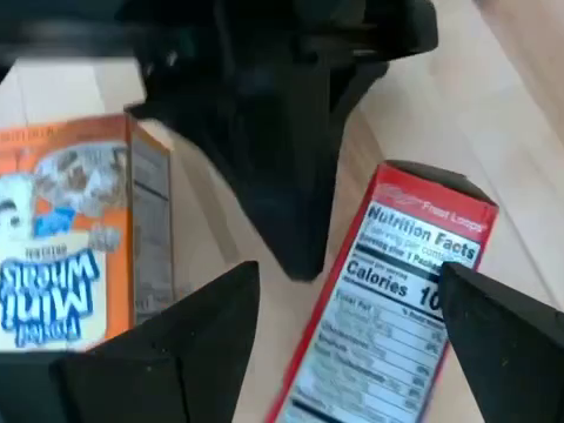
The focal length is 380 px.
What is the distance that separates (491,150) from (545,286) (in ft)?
0.234

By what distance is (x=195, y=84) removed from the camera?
99 mm

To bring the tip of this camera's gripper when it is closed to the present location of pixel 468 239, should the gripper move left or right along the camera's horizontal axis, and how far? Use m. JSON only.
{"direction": "right", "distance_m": 0.035}

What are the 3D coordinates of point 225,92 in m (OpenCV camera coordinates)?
(-0.014, -0.030, 0.098)

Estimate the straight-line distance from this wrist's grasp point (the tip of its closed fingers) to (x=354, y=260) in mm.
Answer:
8

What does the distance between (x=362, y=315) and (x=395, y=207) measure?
3.4 centimetres

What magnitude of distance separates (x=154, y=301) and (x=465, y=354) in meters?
0.134

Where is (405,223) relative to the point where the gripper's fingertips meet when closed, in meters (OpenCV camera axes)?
(0.017, -0.015, 0.005)

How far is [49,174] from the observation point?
0.175 meters

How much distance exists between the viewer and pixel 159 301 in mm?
179

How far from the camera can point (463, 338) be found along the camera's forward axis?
0.088 m

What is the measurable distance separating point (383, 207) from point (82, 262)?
125mm

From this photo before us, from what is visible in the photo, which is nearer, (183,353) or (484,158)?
(183,353)

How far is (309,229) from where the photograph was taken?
123 millimetres

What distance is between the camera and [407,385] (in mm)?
104

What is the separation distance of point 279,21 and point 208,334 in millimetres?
74

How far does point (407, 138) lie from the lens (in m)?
0.196

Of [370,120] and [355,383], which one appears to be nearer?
[355,383]

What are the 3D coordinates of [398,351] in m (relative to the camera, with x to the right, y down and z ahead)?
(0.034, 0.040, 0.106)

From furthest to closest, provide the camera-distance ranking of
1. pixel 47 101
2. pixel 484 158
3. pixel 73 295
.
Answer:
1. pixel 47 101
2. pixel 484 158
3. pixel 73 295

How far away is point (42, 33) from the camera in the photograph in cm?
7.4

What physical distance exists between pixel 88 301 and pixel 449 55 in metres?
0.215

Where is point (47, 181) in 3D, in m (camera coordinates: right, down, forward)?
(-0.102, -0.013, 0.174)

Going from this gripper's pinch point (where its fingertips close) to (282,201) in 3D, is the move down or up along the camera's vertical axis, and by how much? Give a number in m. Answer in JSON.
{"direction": "up", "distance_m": 0.022}

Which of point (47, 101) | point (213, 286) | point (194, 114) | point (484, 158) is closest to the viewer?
point (213, 286)

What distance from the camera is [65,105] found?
233mm

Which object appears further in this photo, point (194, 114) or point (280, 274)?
point (280, 274)
